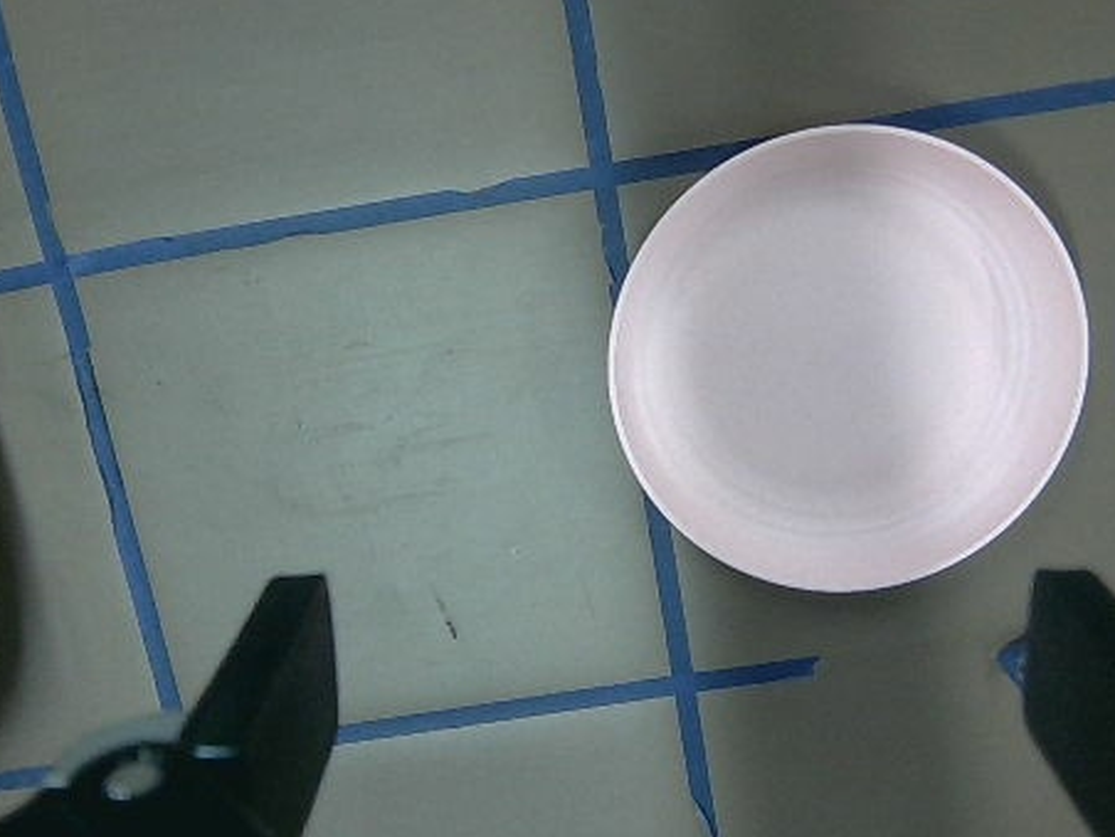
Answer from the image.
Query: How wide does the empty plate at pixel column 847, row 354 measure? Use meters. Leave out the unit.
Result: 0.198
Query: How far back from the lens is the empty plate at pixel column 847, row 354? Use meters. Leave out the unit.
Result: 0.498
